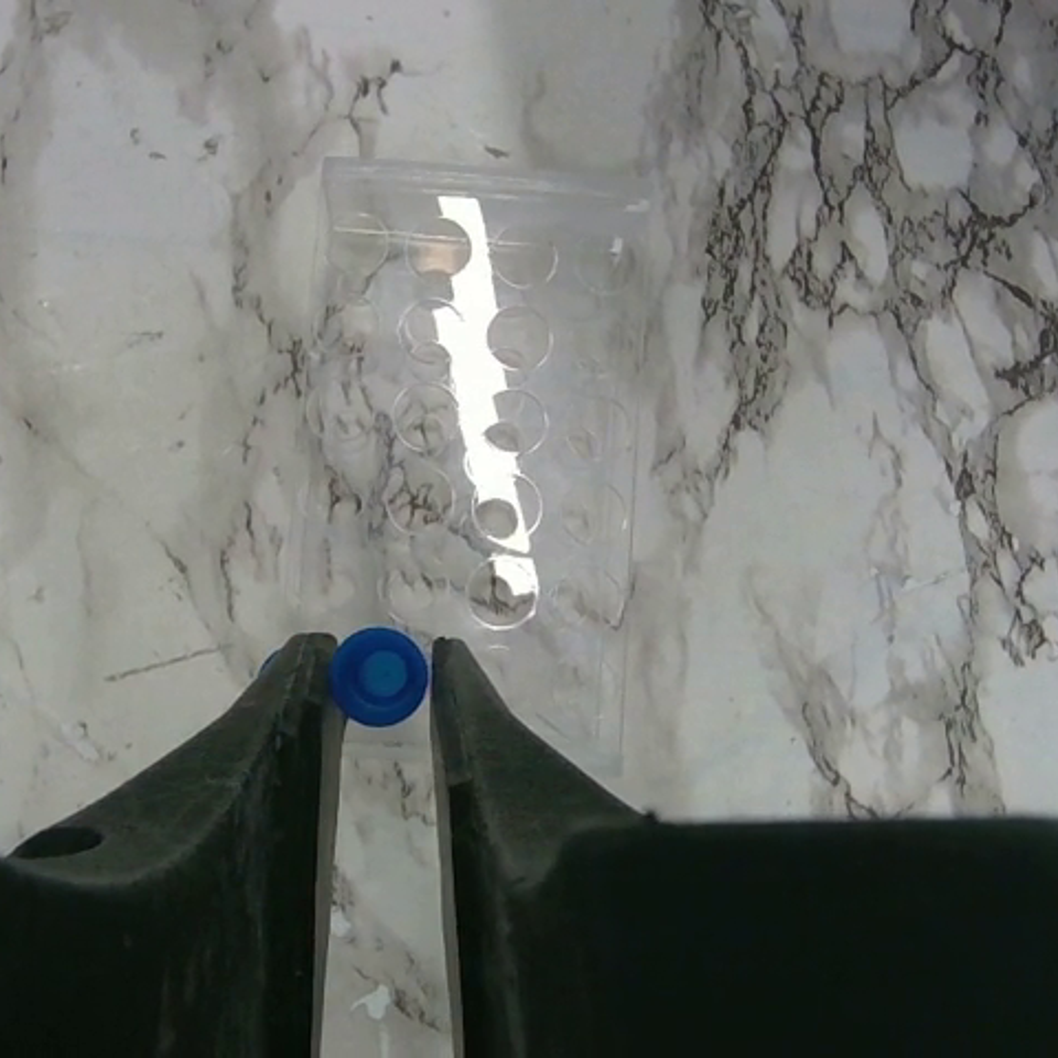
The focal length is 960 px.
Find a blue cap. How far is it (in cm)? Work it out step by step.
Position in the image: (375, 673)
Endpoints: (380, 629), (380, 726)
Apparent span = 726 - 629 = 97 px
Physical span ≈ 1.4 cm
Depth = focal length * physical span / apparent span = 960 * 1.4 / 97 = 13.9 cm
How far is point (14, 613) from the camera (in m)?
0.238
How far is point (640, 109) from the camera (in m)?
0.254
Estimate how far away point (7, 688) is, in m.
0.237
